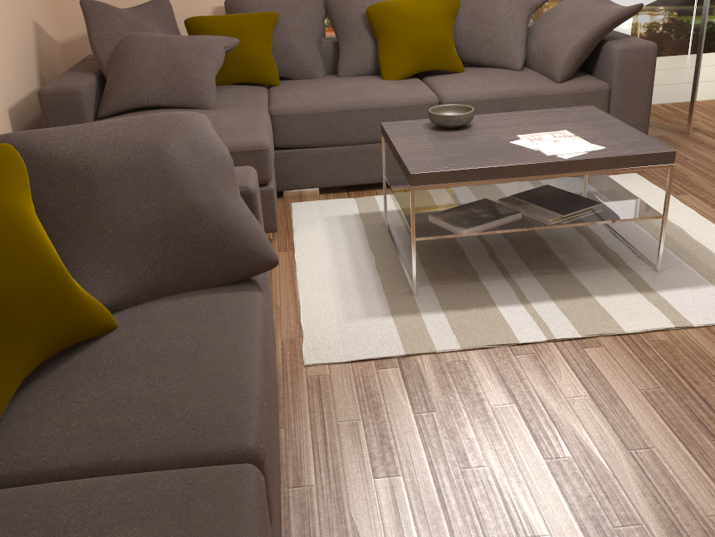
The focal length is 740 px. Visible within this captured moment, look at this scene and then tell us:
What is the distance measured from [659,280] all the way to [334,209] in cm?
179

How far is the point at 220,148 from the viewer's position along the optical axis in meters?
2.27

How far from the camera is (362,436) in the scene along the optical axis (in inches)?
93.2

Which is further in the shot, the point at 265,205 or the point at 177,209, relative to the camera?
the point at 265,205

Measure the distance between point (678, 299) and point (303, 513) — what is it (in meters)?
1.85

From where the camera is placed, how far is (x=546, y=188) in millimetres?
3518

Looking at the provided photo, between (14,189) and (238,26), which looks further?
(238,26)

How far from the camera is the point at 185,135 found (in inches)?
87.2

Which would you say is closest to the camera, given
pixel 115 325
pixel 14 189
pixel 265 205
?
pixel 14 189

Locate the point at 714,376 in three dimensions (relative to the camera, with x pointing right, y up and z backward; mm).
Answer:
(1231, -370, -2576)

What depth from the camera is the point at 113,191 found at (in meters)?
2.02

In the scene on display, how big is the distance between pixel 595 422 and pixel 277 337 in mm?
1240

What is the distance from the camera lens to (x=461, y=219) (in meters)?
3.23

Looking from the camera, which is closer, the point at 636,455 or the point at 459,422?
the point at 636,455

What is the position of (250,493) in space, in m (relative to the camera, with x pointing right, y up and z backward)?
(-0.20, -0.42, -1.37)

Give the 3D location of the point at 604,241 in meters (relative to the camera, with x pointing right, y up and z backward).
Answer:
(1.20, 0.13, -3.61)

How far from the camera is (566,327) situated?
2900 mm

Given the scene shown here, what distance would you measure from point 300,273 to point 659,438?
68.7 inches

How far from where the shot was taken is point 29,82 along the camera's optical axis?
4517 mm

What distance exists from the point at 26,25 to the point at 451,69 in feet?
8.86

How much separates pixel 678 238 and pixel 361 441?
2113 millimetres

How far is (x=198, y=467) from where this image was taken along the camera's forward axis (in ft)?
4.72

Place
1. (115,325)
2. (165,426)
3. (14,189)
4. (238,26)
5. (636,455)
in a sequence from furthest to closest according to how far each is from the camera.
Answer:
(238,26) → (636,455) → (115,325) → (14,189) → (165,426)
